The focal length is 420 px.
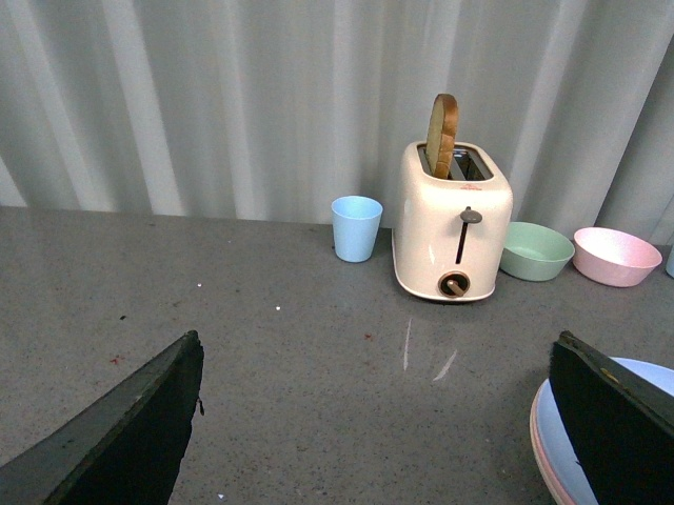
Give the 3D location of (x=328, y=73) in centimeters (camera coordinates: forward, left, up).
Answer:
(63.4, 1.3, 28.1)

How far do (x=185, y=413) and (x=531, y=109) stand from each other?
2.307ft

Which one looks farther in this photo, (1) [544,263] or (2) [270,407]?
(1) [544,263]

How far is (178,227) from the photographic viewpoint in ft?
2.484

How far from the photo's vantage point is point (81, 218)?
0.782m

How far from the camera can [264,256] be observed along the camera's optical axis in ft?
2.232

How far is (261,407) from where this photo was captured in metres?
0.423

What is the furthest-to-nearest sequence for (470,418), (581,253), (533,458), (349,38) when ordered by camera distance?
(581,253) → (349,38) → (470,418) → (533,458)

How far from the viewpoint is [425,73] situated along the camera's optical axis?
2.091ft

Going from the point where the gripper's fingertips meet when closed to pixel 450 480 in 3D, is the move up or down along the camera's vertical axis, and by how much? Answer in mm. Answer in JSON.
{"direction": "down", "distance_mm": 172}

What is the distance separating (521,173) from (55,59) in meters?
0.768

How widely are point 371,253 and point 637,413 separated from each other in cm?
60.7

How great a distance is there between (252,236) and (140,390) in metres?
0.674

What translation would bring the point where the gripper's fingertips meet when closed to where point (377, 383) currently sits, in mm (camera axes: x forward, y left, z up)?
(354, -35, -114)

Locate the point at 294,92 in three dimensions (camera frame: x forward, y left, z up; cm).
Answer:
(67.8, 6.8, 27.0)

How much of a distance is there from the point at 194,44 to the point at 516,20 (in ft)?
1.585

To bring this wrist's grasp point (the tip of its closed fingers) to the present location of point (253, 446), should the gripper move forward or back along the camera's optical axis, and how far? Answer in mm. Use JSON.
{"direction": "forward", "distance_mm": 284}

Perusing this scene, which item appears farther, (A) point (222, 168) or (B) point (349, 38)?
(A) point (222, 168)

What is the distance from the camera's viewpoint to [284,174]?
0.759 meters

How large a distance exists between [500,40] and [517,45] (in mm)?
26

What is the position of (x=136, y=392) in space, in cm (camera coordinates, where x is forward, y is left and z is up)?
(7.4, 3.6, -2.4)

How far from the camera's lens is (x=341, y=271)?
0.645 m

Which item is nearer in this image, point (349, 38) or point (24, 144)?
point (349, 38)

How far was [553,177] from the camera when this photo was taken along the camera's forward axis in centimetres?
73.1

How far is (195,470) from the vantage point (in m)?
0.364

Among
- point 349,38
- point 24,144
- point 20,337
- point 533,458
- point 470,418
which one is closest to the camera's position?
point 533,458

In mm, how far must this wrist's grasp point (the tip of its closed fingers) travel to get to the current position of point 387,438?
333
